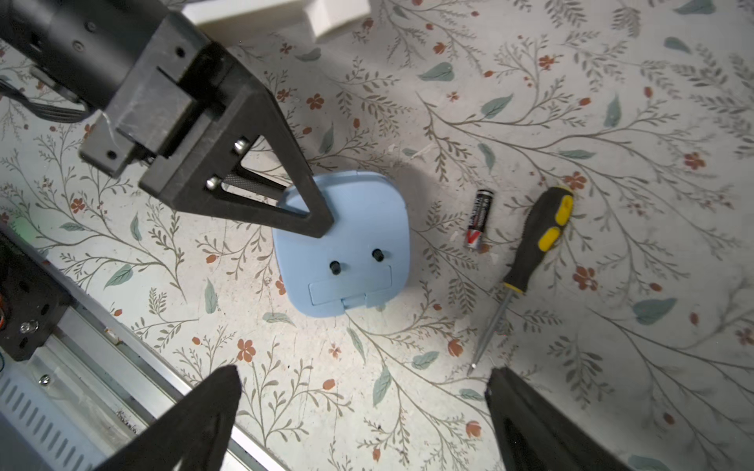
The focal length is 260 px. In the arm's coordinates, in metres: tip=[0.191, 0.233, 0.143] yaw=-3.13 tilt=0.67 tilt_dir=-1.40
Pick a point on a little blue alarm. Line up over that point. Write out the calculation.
Little blue alarm: at (346, 249)
Going straight down, the gripper lands at: (386, 327)
Offset right in the picture: about -0.022 m
Offset up in the picture: about 0.053 m
Picture right, in the arm's axes = (cos(yaw), sin(yaw)) = (cos(-3.13), sin(-3.13)) = (-1.000, -0.012)
Picture up, in the arm's axes = (-sin(yaw), cos(yaw)) = (0.012, -1.000)
Move = offset right * picture right + offset up * picture up = -0.022 * (-1.000, -0.012) + 0.053 * (0.012, -1.000) = (0.023, -0.053) m
Goal = tip + move = (0.191, 0.233) + (0.023, -0.053) = (0.214, 0.180) m
Length of the move = sqrt(0.023^2 + (-0.053)^2) = 0.058 m
Lined up already (within 0.02 m)? 0.058 >= 0.02, so no
